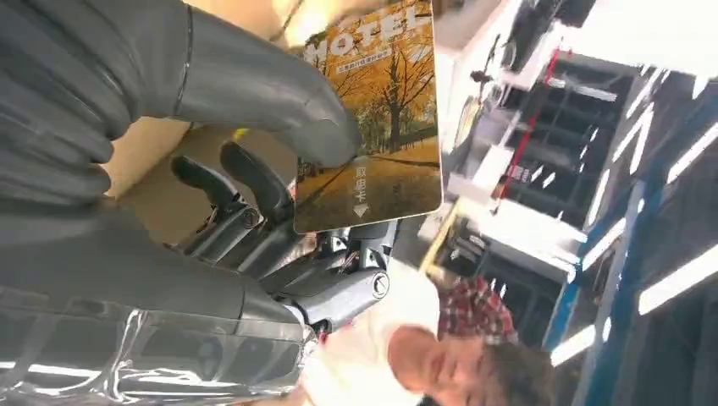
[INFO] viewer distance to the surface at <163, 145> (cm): 47.2
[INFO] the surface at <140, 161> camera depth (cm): 45.3
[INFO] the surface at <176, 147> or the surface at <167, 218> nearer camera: surface at <167, 218>
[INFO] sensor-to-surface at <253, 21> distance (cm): 51.6
